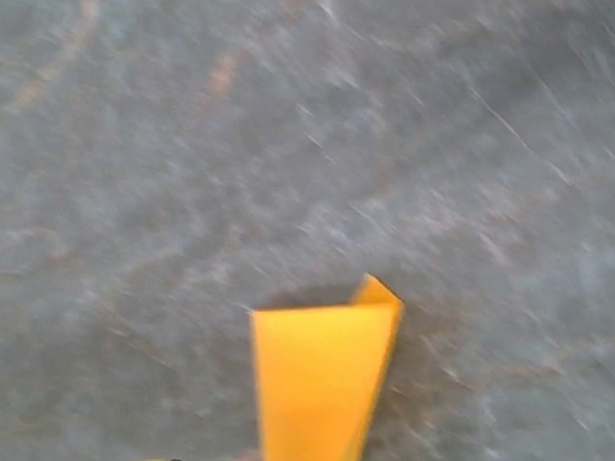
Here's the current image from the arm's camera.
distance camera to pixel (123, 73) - 31.6cm
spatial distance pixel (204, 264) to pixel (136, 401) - 9.2cm
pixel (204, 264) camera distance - 28.0cm
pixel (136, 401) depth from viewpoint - 31.0cm
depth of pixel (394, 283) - 21.8cm
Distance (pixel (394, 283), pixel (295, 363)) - 5.8cm
